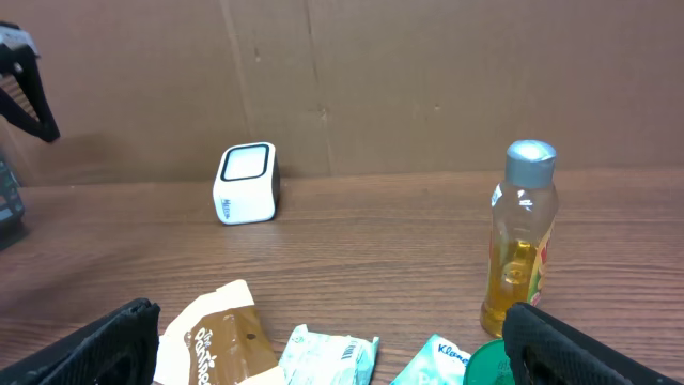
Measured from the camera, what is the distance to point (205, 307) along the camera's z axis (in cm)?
30.1

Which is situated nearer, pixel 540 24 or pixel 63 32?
pixel 540 24

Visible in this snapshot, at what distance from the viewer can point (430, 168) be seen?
608 mm

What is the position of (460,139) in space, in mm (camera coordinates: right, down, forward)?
(202, -86, 577)

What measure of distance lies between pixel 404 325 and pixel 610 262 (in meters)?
0.230

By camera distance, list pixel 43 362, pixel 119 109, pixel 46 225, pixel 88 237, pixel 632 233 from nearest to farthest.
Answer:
1. pixel 43 362
2. pixel 632 233
3. pixel 88 237
4. pixel 46 225
5. pixel 119 109

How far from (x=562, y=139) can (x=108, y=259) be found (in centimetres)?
70.4

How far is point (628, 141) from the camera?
52.5 centimetres

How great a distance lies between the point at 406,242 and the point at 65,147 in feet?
2.540

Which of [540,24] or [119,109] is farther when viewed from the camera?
[119,109]

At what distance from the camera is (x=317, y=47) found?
560 millimetres

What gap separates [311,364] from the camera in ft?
0.877

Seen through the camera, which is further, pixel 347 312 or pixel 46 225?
pixel 46 225

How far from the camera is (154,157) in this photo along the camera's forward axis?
72.2 centimetres

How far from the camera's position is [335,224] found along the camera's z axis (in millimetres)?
495

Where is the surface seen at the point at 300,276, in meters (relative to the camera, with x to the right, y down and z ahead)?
(-0.044, 0.098, 0.401)

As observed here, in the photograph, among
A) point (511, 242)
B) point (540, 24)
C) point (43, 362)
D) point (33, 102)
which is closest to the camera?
point (43, 362)

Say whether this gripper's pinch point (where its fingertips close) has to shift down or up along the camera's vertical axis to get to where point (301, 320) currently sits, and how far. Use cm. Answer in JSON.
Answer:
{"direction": "down", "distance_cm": 9.2}

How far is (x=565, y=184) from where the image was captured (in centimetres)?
51.4

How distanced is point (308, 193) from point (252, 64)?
0.241 metres

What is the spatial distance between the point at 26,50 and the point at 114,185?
1.754 ft

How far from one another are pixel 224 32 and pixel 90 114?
0.362 meters

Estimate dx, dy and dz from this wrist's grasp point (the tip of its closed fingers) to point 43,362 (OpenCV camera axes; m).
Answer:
(-0.053, -0.004, -0.033)

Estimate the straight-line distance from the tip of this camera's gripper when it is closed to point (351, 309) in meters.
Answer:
0.263

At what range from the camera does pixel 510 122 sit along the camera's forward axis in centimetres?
54.9

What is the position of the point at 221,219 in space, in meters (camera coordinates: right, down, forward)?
(-0.177, 0.043, 0.525)

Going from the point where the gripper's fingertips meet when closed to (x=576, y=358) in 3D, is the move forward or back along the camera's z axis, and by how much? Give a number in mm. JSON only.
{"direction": "back", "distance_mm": 27}
